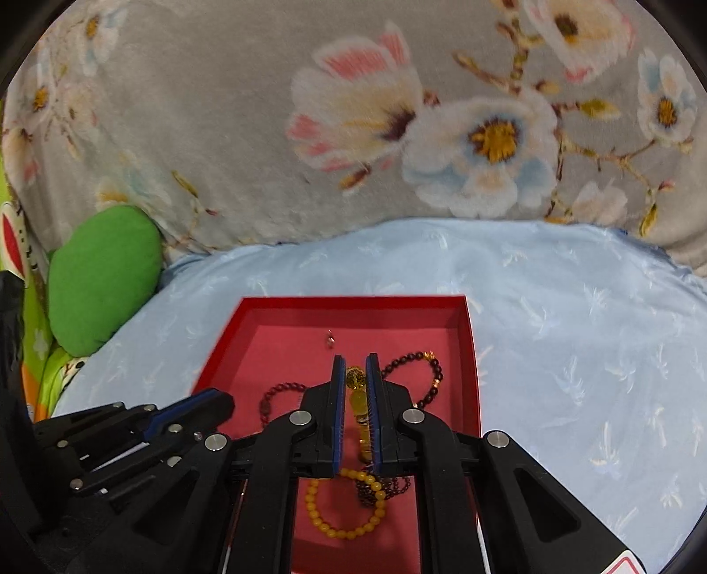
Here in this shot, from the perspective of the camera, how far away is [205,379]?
0.228m

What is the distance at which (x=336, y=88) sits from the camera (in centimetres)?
24.7

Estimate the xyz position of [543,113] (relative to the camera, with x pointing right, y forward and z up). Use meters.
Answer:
(0.225, 0.212, 0.220)

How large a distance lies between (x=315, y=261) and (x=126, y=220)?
0.458 m

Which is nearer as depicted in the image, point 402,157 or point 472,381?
point 472,381

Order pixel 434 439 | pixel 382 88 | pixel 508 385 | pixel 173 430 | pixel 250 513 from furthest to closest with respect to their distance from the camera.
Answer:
pixel 382 88 > pixel 508 385 > pixel 173 430 > pixel 434 439 > pixel 250 513

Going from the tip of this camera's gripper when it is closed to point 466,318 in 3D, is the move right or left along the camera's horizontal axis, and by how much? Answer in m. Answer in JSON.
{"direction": "right", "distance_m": 0.095}

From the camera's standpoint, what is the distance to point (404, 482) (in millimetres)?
172

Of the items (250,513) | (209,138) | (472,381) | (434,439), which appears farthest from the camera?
(209,138)

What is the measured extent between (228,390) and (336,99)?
1.148 feet

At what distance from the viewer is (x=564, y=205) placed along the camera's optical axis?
1.025 feet

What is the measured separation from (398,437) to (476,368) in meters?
0.136

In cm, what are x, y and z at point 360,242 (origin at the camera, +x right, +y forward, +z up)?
(0.7, 38.3, 7.7)

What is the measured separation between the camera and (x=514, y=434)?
0.179 m

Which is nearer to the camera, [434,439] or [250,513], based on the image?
[250,513]

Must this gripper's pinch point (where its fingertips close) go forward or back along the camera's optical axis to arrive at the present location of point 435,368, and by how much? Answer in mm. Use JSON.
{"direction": "forward", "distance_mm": 109}

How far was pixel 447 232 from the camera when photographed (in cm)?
34.0

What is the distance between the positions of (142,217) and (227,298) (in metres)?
0.348

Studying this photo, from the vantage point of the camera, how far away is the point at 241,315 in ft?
0.952

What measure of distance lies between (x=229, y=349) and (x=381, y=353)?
0.161 meters

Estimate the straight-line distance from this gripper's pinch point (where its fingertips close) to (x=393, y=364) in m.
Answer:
0.130

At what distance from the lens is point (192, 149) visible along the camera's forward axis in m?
0.317

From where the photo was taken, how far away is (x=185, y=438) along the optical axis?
0.302ft

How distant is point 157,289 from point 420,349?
0.548 meters

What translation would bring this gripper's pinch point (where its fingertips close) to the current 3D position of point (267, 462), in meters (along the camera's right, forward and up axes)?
(-0.023, -0.072, -0.005)

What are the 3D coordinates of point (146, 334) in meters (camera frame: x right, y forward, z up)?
(-0.338, 0.347, -0.060)

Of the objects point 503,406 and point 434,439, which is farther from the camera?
point 503,406
